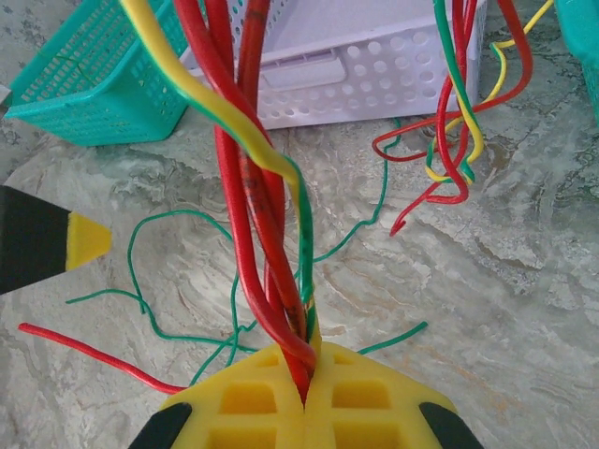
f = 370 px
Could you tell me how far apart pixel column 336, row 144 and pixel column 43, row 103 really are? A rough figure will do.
About 0.32 m, straight-line.
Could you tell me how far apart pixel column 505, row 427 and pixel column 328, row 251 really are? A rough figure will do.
About 0.15 m, straight-line.
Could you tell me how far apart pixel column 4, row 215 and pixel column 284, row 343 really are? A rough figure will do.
About 0.20 m, straight-line.
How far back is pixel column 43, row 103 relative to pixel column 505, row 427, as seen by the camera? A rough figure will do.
Roughly 0.21 m.
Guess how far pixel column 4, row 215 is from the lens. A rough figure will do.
Looks like 0.19 m.
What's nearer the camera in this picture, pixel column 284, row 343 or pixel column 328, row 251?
Pixel column 284, row 343 is nearer the lens.
